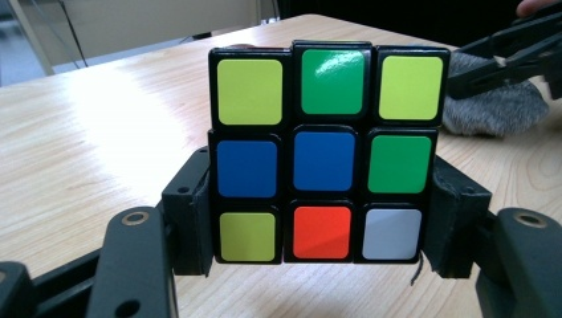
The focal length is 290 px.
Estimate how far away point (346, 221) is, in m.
0.09
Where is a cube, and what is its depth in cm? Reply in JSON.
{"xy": [325, 151], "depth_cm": 8.2}
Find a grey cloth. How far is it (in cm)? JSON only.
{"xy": [493, 110], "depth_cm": 24.4}
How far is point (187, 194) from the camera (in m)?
0.07
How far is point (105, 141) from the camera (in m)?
0.25
